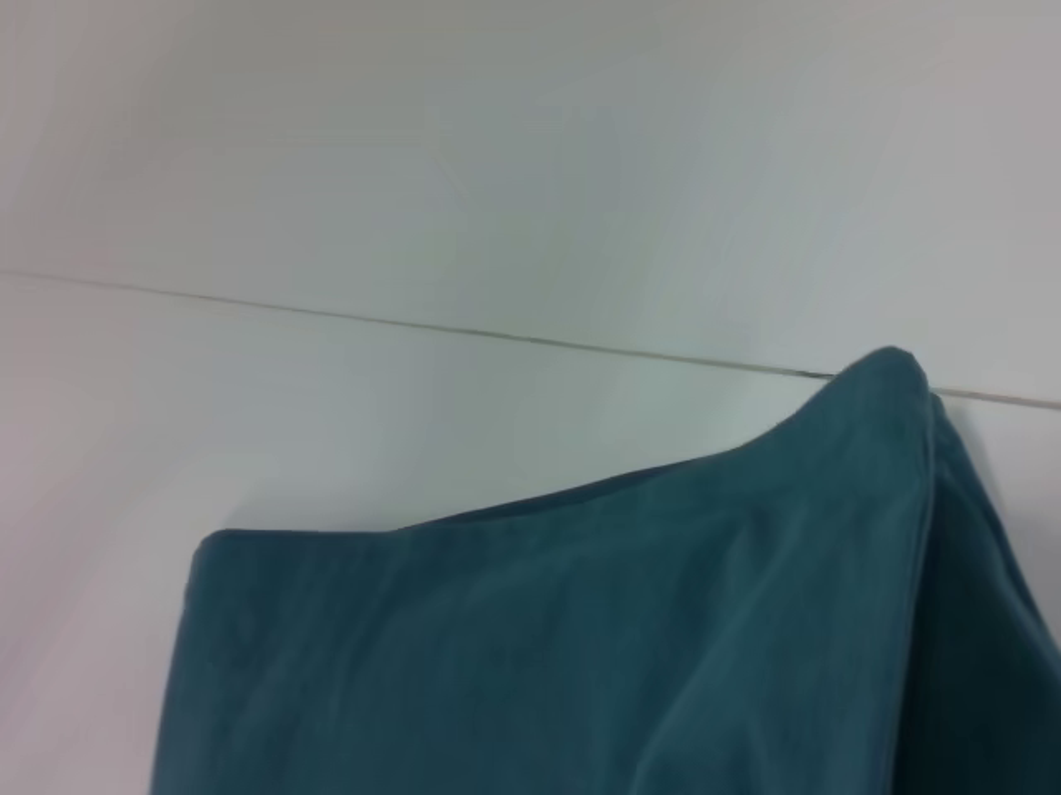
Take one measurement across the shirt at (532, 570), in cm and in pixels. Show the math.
Physical size ~ 28.0 cm
Opposite edges: (191, 570), (1018, 570)
Size in the image = 1018 - 191 = 827 px
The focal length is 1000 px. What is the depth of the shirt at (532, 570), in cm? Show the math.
Depth = focal length * physical size / size in the image = 1000 * 28.0 / 827 = 33.9 cm
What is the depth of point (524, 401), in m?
0.39
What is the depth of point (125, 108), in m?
0.61
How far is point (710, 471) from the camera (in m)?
0.34
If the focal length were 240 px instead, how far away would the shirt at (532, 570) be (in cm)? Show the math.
Depth = focal length * physical size / size in the image = 240 * 28.0 / 827 = 8.1 cm
